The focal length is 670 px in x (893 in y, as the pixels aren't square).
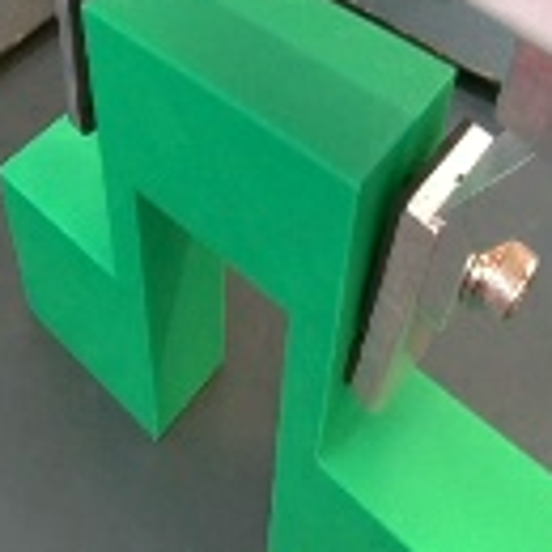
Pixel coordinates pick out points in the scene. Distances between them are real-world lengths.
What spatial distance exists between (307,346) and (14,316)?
0.425ft

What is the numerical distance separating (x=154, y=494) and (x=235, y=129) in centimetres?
9.9

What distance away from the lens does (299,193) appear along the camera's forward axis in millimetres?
106

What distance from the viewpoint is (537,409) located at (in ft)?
0.68

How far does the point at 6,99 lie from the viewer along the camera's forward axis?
27.6 centimetres

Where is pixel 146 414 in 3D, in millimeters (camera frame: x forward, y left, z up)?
(187, 37, -30)

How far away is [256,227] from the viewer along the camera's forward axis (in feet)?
0.38

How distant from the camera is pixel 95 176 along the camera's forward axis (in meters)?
0.18

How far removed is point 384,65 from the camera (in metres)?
0.12

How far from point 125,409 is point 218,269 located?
4.5cm

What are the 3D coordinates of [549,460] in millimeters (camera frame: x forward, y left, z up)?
(197, -77, -40)

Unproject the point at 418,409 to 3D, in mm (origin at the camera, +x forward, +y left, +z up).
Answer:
(147, -30, -22)

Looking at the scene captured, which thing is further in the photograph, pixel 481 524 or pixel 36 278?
pixel 36 278

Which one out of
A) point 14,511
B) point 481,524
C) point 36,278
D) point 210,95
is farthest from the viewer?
point 36,278

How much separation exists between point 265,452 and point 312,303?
8.3 cm

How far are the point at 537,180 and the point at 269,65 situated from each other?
0.04 metres

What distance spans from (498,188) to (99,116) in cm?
7.7

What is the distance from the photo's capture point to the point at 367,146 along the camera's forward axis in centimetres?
10.4

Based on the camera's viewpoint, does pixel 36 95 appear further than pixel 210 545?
Yes

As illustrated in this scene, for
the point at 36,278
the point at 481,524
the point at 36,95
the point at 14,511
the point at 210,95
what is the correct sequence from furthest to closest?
the point at 36,95, the point at 36,278, the point at 14,511, the point at 481,524, the point at 210,95

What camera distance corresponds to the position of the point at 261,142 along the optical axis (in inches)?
4.22

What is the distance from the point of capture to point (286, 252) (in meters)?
0.12
